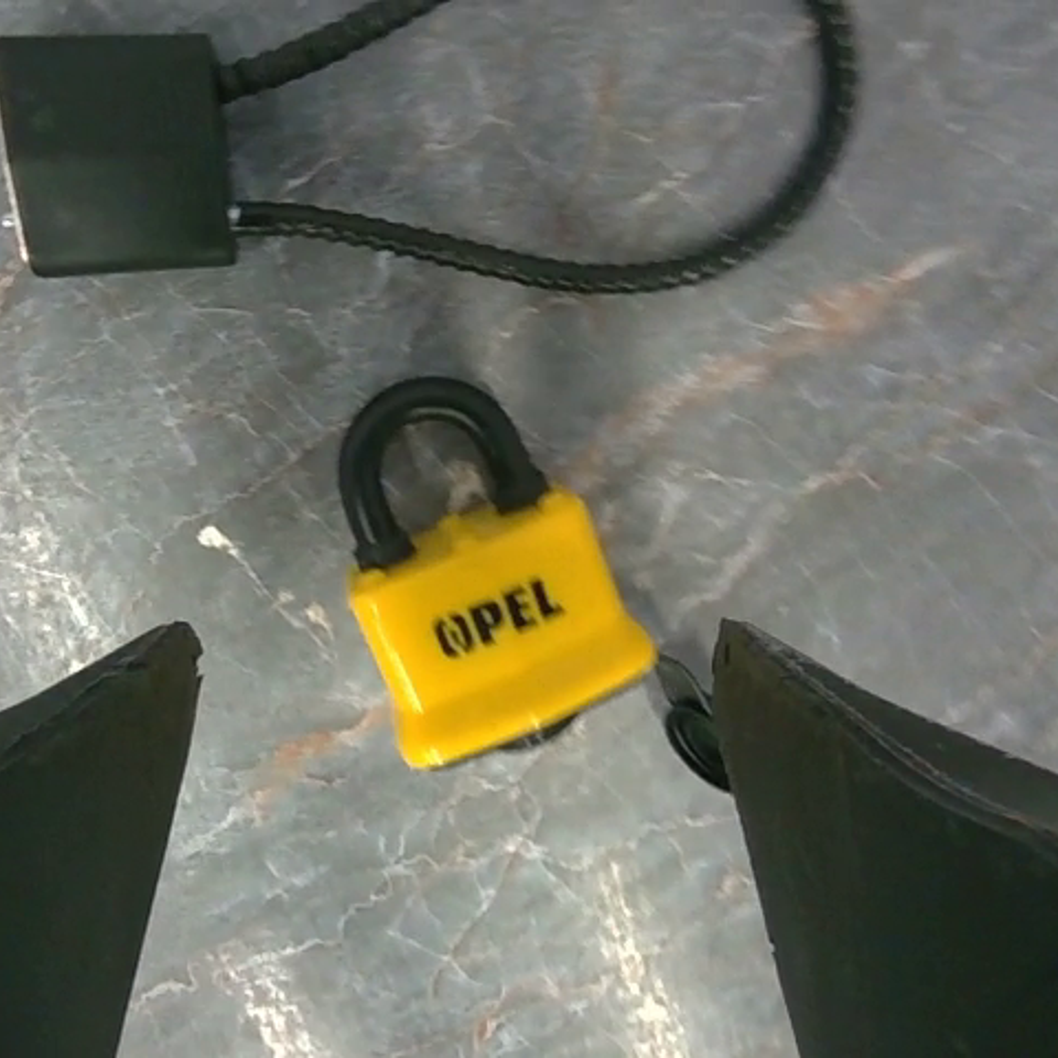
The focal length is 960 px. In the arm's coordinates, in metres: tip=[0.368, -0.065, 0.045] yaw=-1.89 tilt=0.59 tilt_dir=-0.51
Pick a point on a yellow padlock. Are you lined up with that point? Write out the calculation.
Yellow padlock: at (499, 629)
Spot straight below the gripper: (445, 614)
Offset right in the image ≈ 0.009 m
Offset up in the image ≈ -0.002 m
Image right, in the arm's axes = (cos(yaw), sin(yaw)) = (cos(-1.89), sin(-1.89)) = (-0.314, -0.949)
Image up, in the arm's axes = (-sin(yaw), cos(yaw)) = (0.949, -0.314)
Move = offset right × image right + offset up × image up = 0.009 × (-0.314, -0.949) + (-0.002) × (0.949, -0.314) = (-0.005, -0.008) m
Goal = tip + move = (0.368, -0.065) + (-0.005, -0.008) = (0.363, -0.073) m
Length of the move = √((-0.005)² + (-0.008)²) = 0.009 m
Lined up (within 0.02 m)? 0.009 < 0.02, so yes
